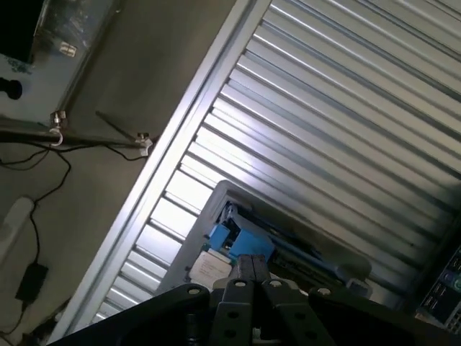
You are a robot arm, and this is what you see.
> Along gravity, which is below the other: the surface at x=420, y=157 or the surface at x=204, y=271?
The surface at x=420, y=157.
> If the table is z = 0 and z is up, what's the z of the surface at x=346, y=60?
0.0 cm.
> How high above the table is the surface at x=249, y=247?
16.0 cm.
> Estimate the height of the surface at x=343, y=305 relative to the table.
25.6 cm.
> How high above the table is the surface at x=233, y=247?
16.1 cm.
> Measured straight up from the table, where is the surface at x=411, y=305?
1.6 cm.
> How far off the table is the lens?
34.9 cm.
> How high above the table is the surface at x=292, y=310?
26.4 cm.
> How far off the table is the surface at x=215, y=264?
2.1 cm.
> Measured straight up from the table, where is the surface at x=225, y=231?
16.3 cm.
